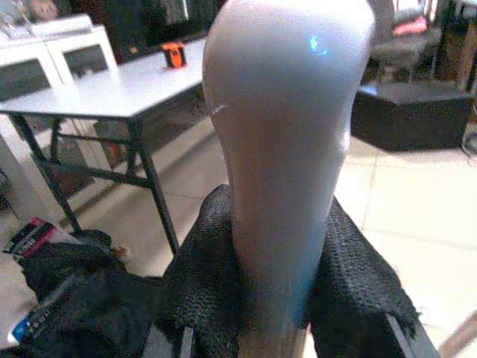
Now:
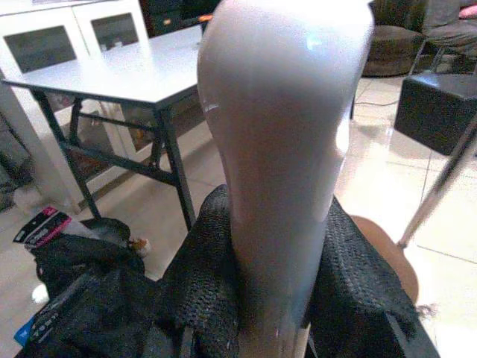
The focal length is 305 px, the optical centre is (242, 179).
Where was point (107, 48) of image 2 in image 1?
[79, 75]
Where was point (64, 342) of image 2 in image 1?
[57, 333]
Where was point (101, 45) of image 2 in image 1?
[73, 73]
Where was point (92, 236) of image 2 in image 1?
[78, 243]
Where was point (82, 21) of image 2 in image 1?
[55, 53]
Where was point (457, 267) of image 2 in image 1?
[398, 242]
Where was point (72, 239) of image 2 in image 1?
[59, 246]
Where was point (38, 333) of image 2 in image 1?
[32, 329]
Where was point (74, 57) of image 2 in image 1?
[48, 85]
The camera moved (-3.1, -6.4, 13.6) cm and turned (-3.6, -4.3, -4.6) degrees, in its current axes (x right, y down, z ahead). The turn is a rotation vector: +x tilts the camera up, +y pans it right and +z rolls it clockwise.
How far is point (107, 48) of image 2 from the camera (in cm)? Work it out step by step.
Same point in image 1: (79, 75)
Lens distortion: small
With the camera's turn undone = (79, 75) rotated by (3.6, 4.3, 4.6) degrees = (113, 45)
Shift in x = 113 - 107 = 6 px, too small to triangulate
Depth ≈ 138.5 cm
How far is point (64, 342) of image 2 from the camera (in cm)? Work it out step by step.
Same point in image 1: (57, 333)
Lens distortion: small
With the camera's turn undone = (57, 333) rotated by (3.6, 4.3, 4.6) degrees = (81, 291)
Shift in y = 291 - 342 = -51 px
Pixels from centre = 291 - 179 = 112 px
Depth = (focal length × move down - pixels from centre × move ahead) / shift = (305 × (-6.4) - 112 × 13.6) / (-51) = (-1952 - 1523.2) / (-51) = -3475.2 / (-51) = 68.1 cm
